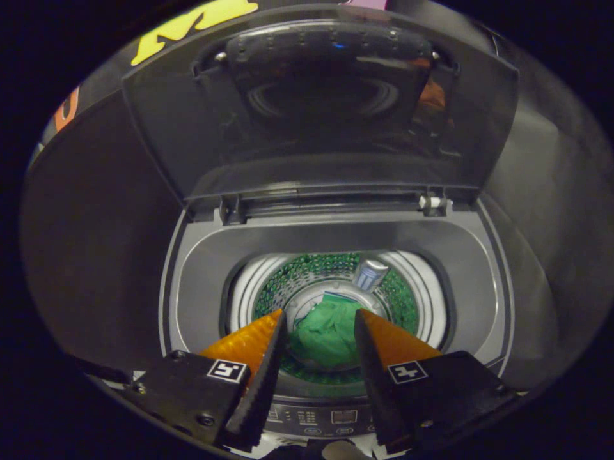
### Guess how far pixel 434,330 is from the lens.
18 cm

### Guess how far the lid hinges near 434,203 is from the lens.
19 cm

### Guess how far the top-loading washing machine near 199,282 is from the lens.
21 cm

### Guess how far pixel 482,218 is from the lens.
18 cm

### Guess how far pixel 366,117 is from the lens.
14 cm

